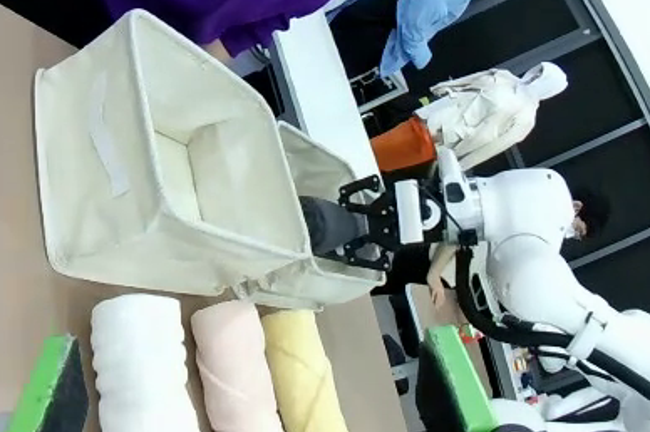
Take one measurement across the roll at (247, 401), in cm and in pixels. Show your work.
Physical size ~ 7.2 cm
Opposite edges: (207, 411), (274, 395)
Size in pixels = sqrt((274 - 207)**2 + (411 - 395)**2) = 69 px
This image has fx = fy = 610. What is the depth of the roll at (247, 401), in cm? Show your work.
Depth = focal length * physical size / size in pixels = 610 * 7.2 / 69 = 63.7 cm
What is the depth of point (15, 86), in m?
0.559
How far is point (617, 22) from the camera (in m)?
3.856
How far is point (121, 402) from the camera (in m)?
0.458
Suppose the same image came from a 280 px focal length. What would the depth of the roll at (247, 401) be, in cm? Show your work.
Depth = focal length * physical size / size in pixels = 280 * 7.2 / 69 = 29.2 cm
